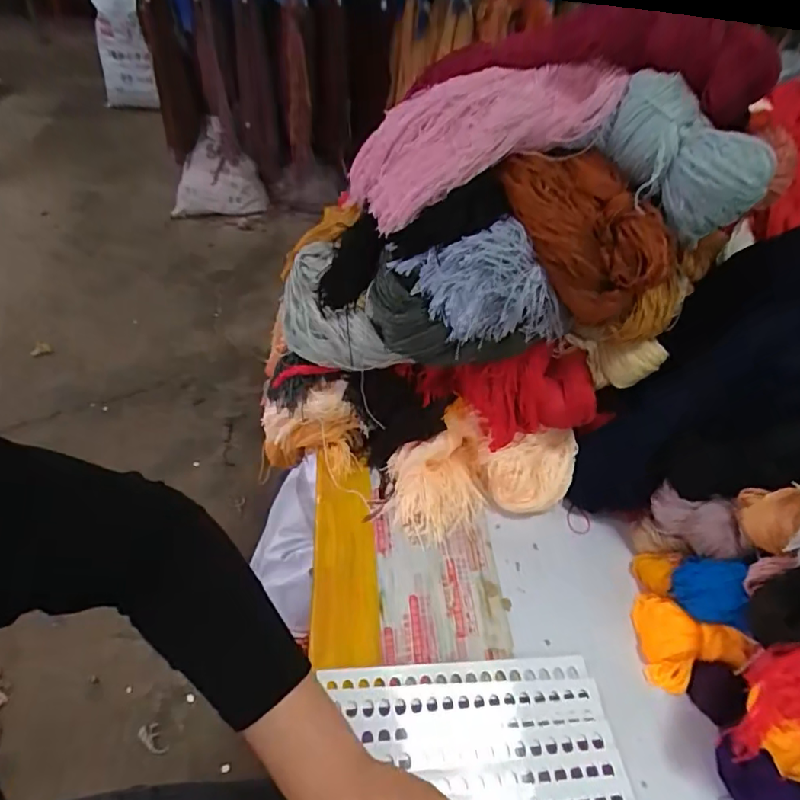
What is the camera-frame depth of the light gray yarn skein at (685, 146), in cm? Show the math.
Edges: (630, 77), (750, 211)
Real size parallel to the image plane ≈ 15.7 cm
Apparent size = sqrt((750 - 630)^2 + (211 - 77)^2) = 180 px
Focal length ≈ 530 px
Depth = focal length * real size / apparent size = 530 * 15.7 / 180 = 46.2 cm
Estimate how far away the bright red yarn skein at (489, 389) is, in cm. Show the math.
Edges: (423, 399), (590, 372)
Real size parallel to the image plane ≈ 18.1 cm
Apparent size = sqrt((590 - 423)^2 + (399 - 372)^2) = 169 px
Depth = focal length * real size / apparent size = 530 * 18.1 / 169 = 56.8 cm
